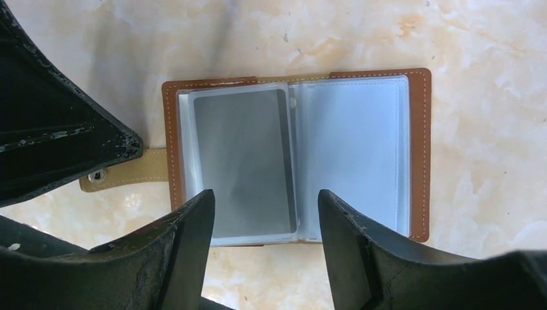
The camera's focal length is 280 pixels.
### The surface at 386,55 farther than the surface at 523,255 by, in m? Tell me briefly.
The extra depth of the surface at 386,55 over the surface at 523,255 is 0.130 meters.

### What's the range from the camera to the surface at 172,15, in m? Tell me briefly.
The surface at 172,15 appears at a camera distance of 0.170 meters.

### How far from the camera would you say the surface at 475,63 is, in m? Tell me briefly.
The camera is separated from the surface at 475,63 by 0.161 meters.

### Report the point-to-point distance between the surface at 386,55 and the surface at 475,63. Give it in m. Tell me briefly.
The Euclidean distance from the surface at 386,55 to the surface at 475,63 measures 0.051 meters.

